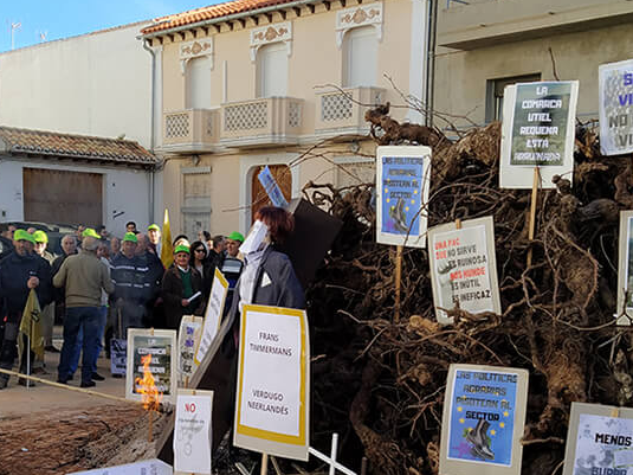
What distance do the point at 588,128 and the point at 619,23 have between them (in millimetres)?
11228

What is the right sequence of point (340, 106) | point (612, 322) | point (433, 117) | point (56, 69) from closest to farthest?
point (612, 322) < point (433, 117) < point (340, 106) < point (56, 69)

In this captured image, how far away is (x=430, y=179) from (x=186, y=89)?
20829 mm

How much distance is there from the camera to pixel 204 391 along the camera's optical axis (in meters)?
4.55

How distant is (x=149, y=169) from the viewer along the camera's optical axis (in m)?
26.2

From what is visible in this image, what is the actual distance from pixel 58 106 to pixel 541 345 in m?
29.5

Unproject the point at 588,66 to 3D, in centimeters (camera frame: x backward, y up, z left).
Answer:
(-1564, 343, -548)

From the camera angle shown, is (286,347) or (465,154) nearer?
(286,347)

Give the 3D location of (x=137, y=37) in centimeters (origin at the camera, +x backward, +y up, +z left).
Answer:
(-2660, 708, 637)

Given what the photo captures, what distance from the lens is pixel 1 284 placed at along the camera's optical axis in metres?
9.21

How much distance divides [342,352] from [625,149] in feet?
7.27

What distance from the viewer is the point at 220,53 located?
78.0ft

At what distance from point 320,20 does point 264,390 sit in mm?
18541

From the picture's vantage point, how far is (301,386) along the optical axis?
4.33 metres

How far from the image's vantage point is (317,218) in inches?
217

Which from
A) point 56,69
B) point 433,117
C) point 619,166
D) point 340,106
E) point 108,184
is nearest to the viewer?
point 619,166

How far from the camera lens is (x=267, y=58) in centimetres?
2298

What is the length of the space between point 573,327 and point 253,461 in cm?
238

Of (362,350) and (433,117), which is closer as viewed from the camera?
(362,350)

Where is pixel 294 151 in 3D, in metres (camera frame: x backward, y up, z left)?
(-22.16, 2.52, 0.69)

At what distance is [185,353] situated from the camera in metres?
6.22

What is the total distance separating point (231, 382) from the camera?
5061mm

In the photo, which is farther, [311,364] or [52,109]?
[52,109]
